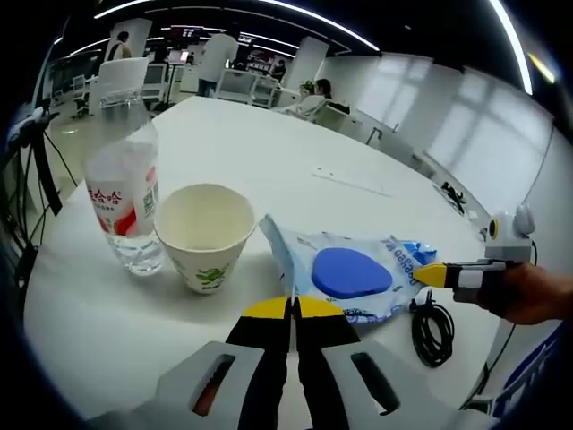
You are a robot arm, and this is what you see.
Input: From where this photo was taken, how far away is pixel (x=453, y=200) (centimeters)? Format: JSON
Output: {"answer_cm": 120.0}
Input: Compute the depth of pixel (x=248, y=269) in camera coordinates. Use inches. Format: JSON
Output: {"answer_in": 7.6}
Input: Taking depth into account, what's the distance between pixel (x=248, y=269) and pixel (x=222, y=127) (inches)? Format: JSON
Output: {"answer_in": 17.1}
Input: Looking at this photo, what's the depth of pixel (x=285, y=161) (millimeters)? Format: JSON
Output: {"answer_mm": 426}
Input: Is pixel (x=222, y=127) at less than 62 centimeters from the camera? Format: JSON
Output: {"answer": true}
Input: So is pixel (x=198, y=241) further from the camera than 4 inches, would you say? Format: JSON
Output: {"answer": true}
